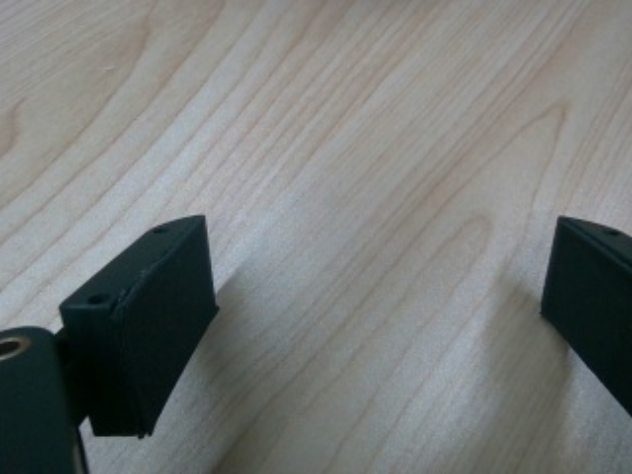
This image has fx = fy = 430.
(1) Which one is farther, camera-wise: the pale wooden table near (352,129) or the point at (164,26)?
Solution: point at (164,26)
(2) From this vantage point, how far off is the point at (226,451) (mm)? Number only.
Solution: 89
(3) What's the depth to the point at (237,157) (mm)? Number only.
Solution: 122
